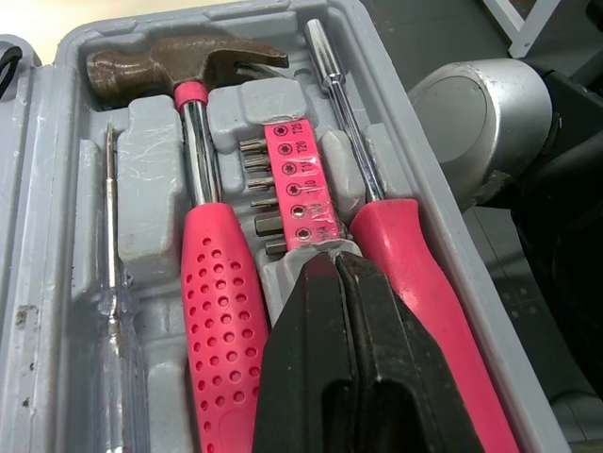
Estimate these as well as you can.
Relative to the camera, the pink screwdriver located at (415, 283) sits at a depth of 9 cm.
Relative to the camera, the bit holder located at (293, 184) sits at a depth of 11 cm.
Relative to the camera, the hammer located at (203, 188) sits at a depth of 12 cm.
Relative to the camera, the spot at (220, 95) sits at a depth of 13 cm.
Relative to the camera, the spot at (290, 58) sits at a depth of 15 cm.
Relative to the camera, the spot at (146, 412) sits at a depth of 9 cm.
